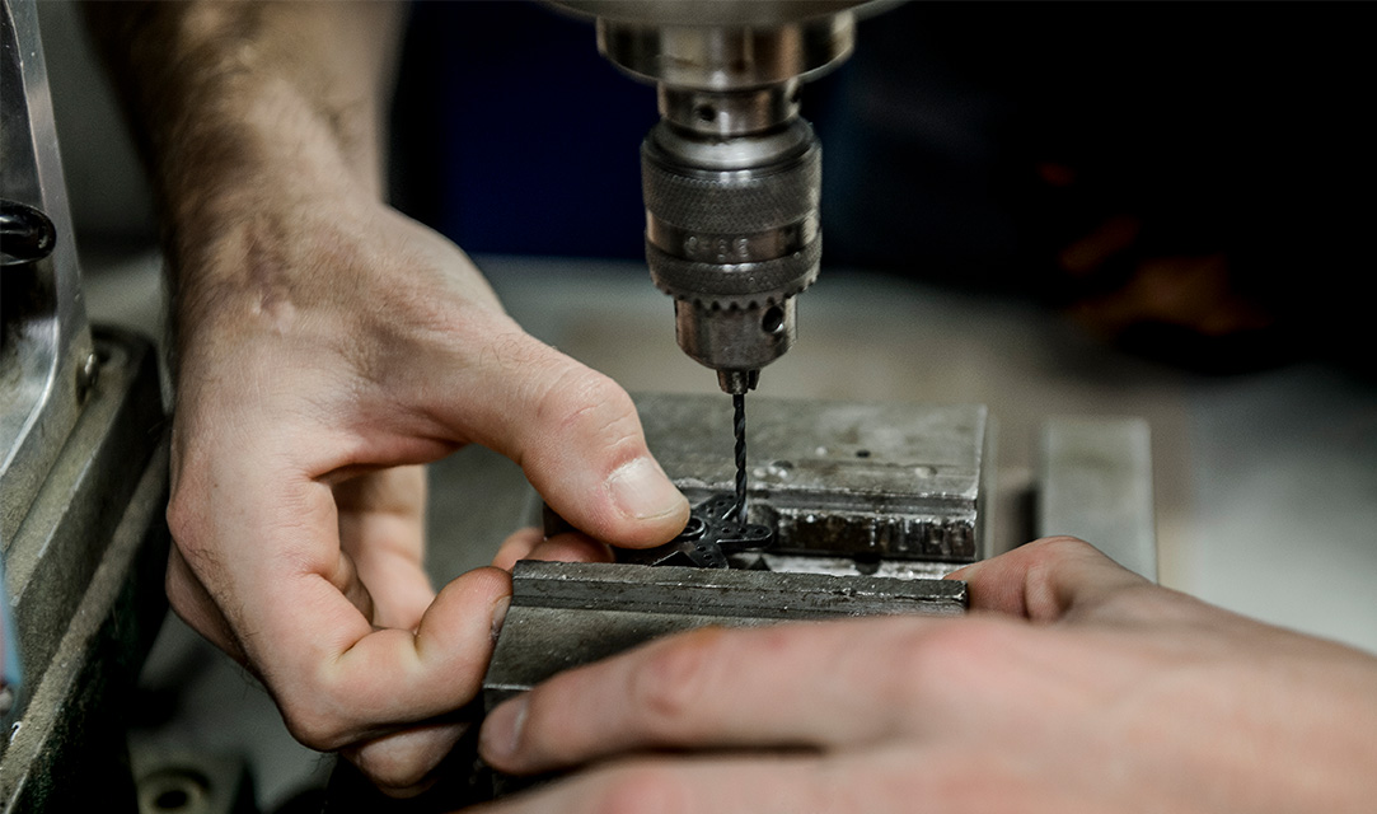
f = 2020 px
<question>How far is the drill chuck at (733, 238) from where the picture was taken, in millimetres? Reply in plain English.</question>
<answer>Close to 452 millimetres.</answer>
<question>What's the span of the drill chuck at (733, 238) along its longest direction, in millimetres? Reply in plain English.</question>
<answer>Approximately 57 millimetres.</answer>
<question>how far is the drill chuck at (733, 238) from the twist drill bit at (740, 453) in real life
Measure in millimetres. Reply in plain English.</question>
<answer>~90 millimetres</answer>
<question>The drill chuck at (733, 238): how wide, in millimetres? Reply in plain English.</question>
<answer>It's about 39 millimetres across.</answer>
